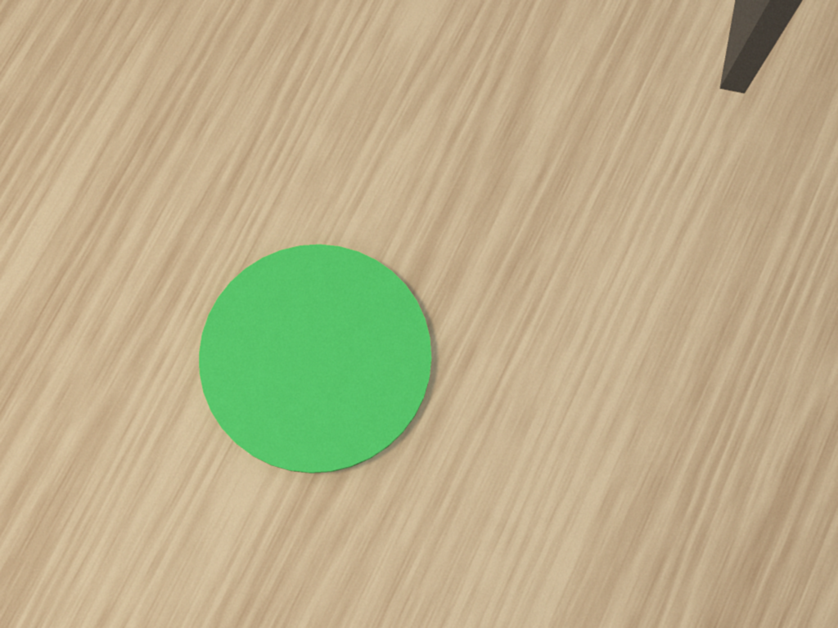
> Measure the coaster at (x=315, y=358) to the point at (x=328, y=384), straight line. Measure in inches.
0.4 inches
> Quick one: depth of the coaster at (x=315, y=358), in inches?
17.6 inches
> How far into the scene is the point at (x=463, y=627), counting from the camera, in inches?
16.9 inches
